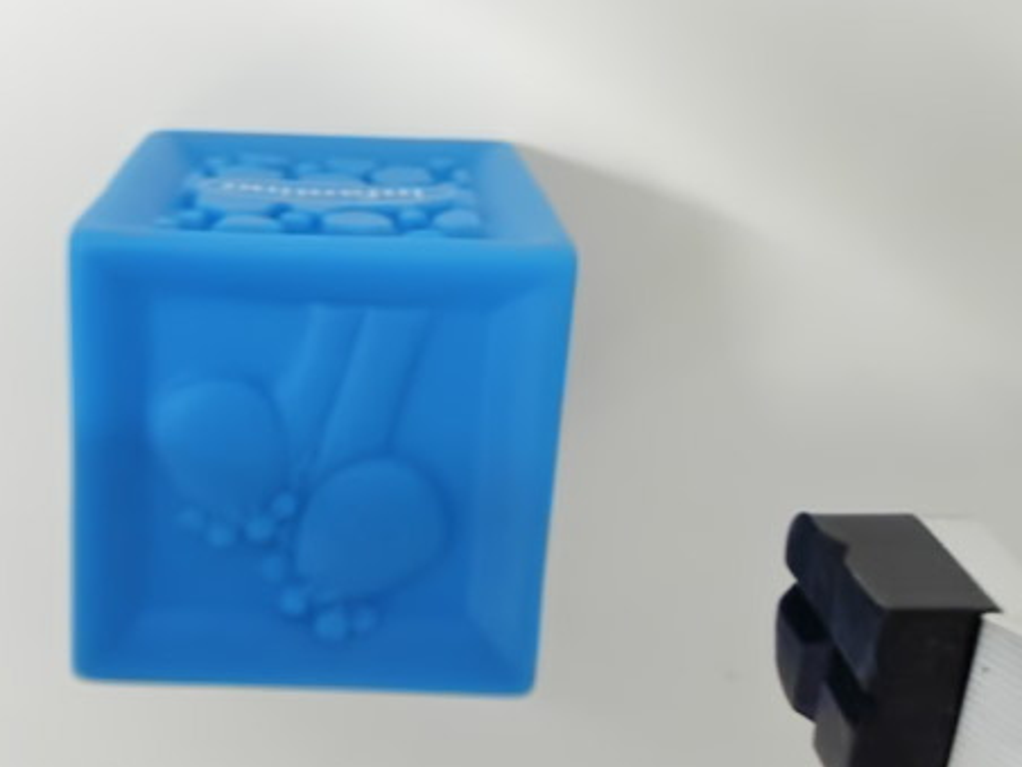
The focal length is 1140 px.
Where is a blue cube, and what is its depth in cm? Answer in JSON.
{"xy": [322, 324], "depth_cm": 12.4}
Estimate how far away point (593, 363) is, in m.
0.177
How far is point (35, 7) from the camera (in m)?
0.162
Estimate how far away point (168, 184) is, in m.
0.143
